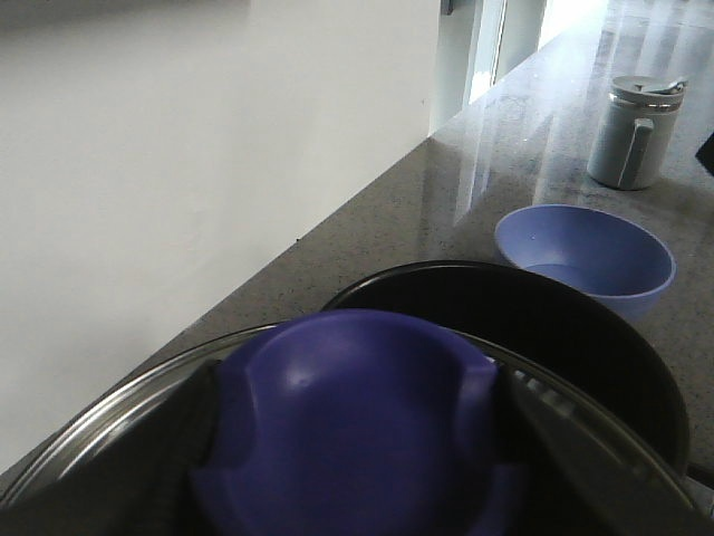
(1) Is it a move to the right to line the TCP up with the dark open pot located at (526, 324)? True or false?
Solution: true
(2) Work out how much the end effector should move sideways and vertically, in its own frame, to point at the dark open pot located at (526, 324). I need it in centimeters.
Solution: Move 10.5 centimeters right and 8.9 centimeters down.
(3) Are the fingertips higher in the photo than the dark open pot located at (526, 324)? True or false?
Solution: False.
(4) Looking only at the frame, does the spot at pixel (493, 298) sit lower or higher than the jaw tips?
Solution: The spot at pixel (493, 298) is higher in the frame.
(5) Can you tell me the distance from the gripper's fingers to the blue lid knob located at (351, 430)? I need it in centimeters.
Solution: 1.9 centimeters in a straight line.
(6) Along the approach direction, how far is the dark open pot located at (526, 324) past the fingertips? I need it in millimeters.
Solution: About 196 millimeters.
